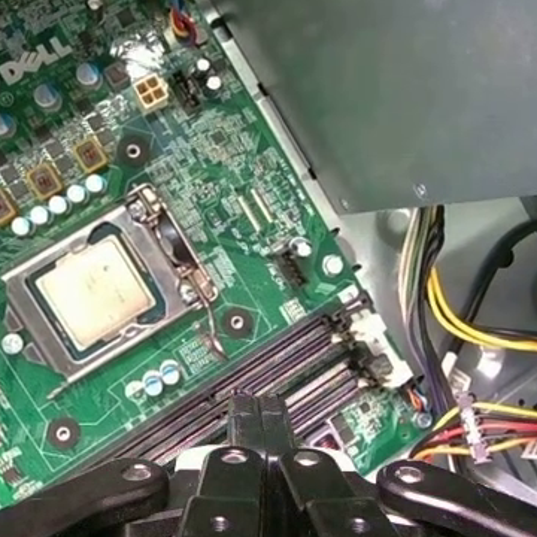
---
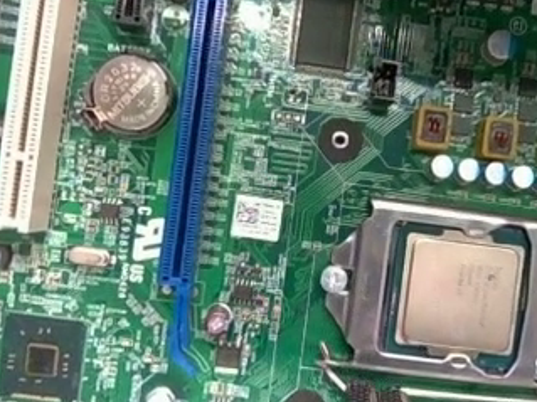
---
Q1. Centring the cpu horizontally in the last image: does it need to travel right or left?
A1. left

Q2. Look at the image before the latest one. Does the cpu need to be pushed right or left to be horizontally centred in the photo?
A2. right

